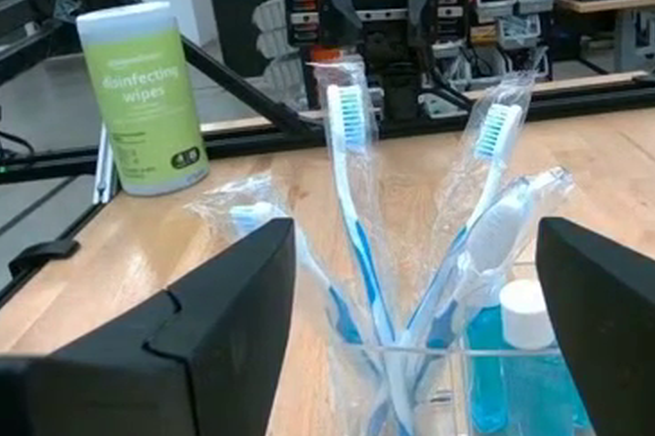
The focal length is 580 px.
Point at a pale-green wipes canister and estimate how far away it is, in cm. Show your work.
Position in the image: (131, 36)
Endpoints: (122, 8), (171, 191)
Size in pixels = √((171 − 122)² + (191 − 8)²) = 189 px
Real size ≈ 21.1 cm
Depth = focal length × real size ÷ size in pixels = 580 × 21.1 ÷ 189 = 64.8 cm
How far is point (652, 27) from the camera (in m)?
3.580
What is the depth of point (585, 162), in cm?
60.0
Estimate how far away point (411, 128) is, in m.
0.748
